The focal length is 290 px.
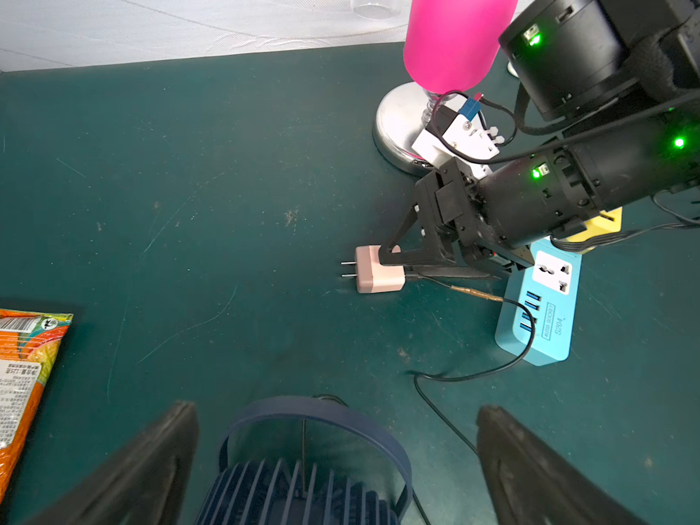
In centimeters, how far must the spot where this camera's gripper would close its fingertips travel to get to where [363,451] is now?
18.0

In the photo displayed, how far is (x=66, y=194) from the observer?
0.331 meters

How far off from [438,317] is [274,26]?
0.476 meters

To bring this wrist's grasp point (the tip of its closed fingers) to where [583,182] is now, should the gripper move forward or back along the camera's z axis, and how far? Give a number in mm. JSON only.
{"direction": "forward", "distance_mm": 70}

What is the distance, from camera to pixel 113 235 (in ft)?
1.026

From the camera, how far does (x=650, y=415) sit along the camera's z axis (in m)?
0.273

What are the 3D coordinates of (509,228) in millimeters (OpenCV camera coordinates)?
(105, -21, 199)

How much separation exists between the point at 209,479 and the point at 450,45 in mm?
366

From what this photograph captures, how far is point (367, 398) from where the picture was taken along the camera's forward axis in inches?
10.39

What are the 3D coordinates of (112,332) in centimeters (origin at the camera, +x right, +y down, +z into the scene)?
(-22.8, 6.3, 27.3)

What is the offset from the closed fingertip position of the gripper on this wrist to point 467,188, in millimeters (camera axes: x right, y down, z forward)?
(89, -99, 120)

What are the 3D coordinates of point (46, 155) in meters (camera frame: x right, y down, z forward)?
(-0.383, -0.126, 0.352)

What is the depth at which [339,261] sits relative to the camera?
0.316 metres

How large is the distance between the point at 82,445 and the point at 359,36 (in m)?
0.602

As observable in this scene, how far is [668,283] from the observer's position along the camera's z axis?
32.8 cm

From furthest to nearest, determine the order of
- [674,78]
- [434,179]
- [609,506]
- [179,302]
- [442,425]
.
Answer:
[179,302], [442,425], [434,179], [674,78], [609,506]

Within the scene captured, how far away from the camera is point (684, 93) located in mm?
129

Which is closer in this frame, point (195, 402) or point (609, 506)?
point (609, 506)

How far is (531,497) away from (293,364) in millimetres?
218

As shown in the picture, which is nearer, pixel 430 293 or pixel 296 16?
pixel 430 293

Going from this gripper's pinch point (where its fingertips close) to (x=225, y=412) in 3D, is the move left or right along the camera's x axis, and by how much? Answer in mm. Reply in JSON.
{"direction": "left", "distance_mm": 104}

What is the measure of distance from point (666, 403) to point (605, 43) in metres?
0.306

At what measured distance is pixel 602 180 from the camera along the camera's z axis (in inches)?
6.29

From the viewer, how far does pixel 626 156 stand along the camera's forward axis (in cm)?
15.1

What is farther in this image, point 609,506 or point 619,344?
point 619,344

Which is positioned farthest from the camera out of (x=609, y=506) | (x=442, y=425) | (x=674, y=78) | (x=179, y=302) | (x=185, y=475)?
(x=179, y=302)

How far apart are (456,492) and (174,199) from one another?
390 mm
